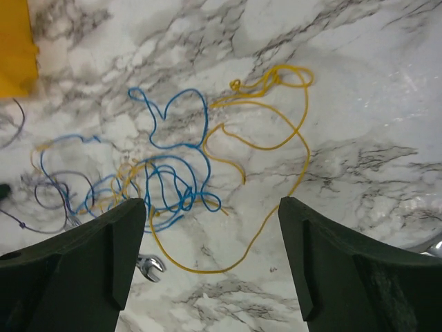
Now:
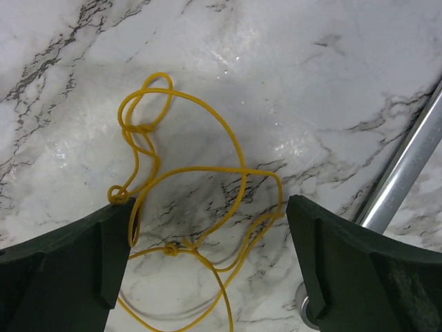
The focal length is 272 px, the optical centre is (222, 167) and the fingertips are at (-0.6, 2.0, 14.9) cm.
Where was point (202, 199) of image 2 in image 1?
[341, 155]
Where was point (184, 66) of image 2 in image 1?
[368, 62]
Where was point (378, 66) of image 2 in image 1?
out of view
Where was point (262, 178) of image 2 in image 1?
[391, 157]
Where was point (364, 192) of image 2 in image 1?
out of view
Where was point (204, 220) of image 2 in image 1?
[335, 171]
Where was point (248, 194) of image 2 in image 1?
[376, 165]
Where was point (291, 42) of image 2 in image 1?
out of view
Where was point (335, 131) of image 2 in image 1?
out of view
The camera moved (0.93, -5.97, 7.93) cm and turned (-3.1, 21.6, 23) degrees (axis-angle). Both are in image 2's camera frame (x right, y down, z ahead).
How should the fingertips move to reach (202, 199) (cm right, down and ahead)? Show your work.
Same point in image 1: (341, 155)
Lens distortion: small
Corrected for the turn = (341, 155) rotated by (3.1, -21.6, -23) degrees = (219, 119)
Shift in y = 119 - 199 = -80 px
Pixels from centre = 119 - 167 = -48 px
Depth = (focal length * move down - pixels from centre * move ahead) / shift = (272 * (-5.97) - (-48) * 7.93) / (-80) = (-1623.84 - (-380.64)) / (-80) = -1243.2 / (-80) = 15.5 cm
Right of the camera = (x - centre x) * depth / focal length = (202 - 222) * 15.5 / 272 = -1.1 cm
Down from the camera = (y - centre y) * depth / focal length = (199 - 167) * 15.5 / 272 = 1.8 cm
Offset = (right, down, depth) - fingertips = (-1.1, 1.8, 15.5) - (-0.6, 2.0, 14.9) = (-0.5, -0.2, 0.6) cm
Is that point where the fingertips would close? yes
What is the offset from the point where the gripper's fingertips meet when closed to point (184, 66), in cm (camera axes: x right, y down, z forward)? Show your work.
Same point in image 1: (368, 62)
Lens distortion: small
Corrected for the turn = (368, 62) rotated by (3.1, -21.6, -23) degrees = (208, 29)
Shift in y = 29 - 66 = -37 px
Pixels from centre = 29 - 167 = -138 px
Depth = (focal length * move down - pixels from centre * move ahead) / shift = (272 * (-5.97) - (-138) * 7.93) / (-37) = (-1623.84 - (-1094.34)) / (-37) = -529.5 / (-37) = 14.3 cm
Right of the camera = (x - centre x) * depth / focal length = (184 - 222) * 14.3 / 272 = -2.0 cm
Down from the camera = (y - centre y) * depth / focal length = (66 - 167) * 14.3 / 272 = -5.3 cm
Offset = (right, down, depth) - fingertips = (-2.0, -5.3, 14.3) - (-0.6, 2.0, 14.9) = (-1.4, -7.3, -0.6) cm
Is that point where the fingertips would close? no
